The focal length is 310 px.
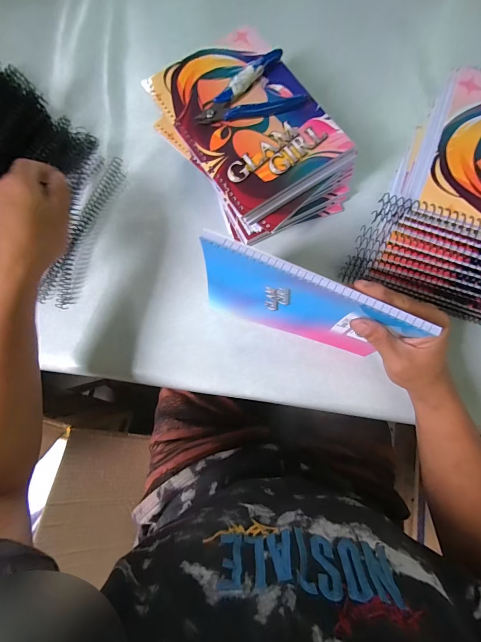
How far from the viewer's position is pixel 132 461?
0.534 m

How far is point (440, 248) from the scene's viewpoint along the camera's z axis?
29.2cm

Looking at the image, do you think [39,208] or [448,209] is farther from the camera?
[39,208]

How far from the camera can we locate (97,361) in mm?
373

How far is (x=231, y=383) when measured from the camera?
36.7 centimetres

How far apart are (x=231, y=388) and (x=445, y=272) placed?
0.850 feet

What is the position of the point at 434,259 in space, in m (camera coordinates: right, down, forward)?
(0.192, -0.060, 0.304)

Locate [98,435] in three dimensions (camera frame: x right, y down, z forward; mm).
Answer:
(-228, 184, 497)

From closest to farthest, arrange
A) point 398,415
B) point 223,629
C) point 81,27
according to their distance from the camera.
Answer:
1. point 223,629
2. point 398,415
3. point 81,27

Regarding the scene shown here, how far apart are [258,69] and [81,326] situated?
1.156 ft

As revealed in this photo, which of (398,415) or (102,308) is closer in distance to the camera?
(398,415)

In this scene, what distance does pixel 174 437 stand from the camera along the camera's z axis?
1.564 feet

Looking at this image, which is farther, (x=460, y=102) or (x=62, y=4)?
(x=62, y=4)

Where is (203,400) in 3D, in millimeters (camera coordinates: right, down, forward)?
(-60, 130, 505)

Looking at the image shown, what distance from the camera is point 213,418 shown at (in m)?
0.482

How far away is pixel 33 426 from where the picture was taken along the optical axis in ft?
0.952

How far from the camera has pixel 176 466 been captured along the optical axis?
1.473 ft

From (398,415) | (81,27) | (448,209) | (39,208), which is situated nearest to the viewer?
(448,209)

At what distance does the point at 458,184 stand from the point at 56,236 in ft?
1.189

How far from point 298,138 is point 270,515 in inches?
14.70

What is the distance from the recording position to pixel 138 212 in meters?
0.412

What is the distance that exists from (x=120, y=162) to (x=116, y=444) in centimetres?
43.5

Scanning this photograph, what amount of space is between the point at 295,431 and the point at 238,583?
24.0 cm
